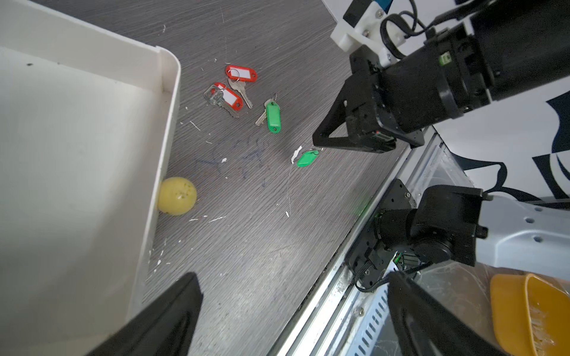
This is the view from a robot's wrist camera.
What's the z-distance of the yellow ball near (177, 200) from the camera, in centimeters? 15.0 cm
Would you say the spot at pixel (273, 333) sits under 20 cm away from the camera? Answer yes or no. no
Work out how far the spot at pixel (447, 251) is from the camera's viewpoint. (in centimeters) 24.0 cm
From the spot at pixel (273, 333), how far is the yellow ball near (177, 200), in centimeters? 21.2 cm
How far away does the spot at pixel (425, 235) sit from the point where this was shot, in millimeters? 266 mm
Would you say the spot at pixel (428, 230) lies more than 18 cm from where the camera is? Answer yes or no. yes
